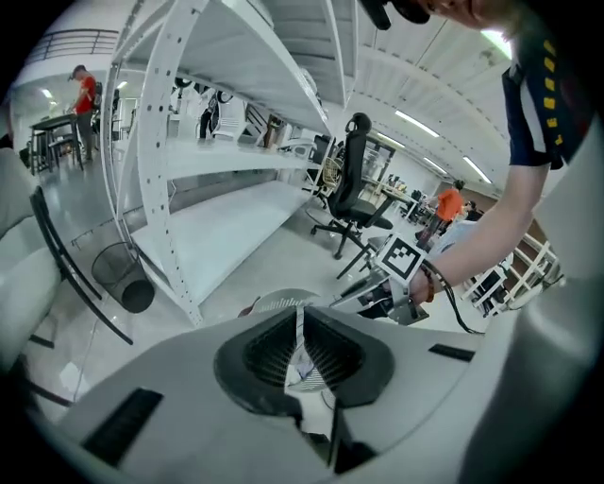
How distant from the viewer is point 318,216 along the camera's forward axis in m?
1.928

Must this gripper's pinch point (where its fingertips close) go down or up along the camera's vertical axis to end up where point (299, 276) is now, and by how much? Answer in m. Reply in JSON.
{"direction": "down", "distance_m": 0.207}

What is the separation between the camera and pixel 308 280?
1.019 metres

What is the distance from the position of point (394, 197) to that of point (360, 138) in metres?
0.522

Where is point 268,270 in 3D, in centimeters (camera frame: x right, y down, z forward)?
(-23.4, 20.8, 95.8)

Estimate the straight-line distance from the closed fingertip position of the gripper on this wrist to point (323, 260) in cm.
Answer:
114.9

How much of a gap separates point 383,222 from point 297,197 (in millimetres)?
1014

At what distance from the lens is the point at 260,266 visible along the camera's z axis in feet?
3.166

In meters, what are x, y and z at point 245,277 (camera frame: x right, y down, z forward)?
(-0.354, 0.231, 0.845)

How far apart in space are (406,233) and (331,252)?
2823 millimetres

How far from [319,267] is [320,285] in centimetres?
16.6

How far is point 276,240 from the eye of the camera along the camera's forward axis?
1.238 m

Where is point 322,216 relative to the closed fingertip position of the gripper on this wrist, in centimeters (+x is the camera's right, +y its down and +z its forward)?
(26.7, -38.3, 185.8)

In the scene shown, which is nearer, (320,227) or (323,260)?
(323,260)

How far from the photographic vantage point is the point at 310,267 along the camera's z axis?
111.9 cm

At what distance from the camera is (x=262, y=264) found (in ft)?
3.243

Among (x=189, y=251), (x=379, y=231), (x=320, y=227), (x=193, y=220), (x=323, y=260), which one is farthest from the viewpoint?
(x=379, y=231)

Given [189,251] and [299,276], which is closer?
[189,251]

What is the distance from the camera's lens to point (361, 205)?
1.321 meters

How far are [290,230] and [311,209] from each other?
30.01 inches

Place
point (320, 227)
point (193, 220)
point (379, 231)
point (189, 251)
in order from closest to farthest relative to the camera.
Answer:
point (189, 251) < point (193, 220) < point (320, 227) < point (379, 231)

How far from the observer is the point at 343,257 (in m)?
1.375

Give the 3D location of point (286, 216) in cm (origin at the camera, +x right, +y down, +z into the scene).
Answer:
(-13.9, -21.3, 122.3)

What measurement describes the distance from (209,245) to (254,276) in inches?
13.32

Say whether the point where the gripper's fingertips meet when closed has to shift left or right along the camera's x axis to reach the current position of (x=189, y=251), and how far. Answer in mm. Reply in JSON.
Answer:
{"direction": "left", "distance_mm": 575}

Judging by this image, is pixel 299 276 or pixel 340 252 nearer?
pixel 299 276

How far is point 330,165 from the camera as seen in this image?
74.78 inches
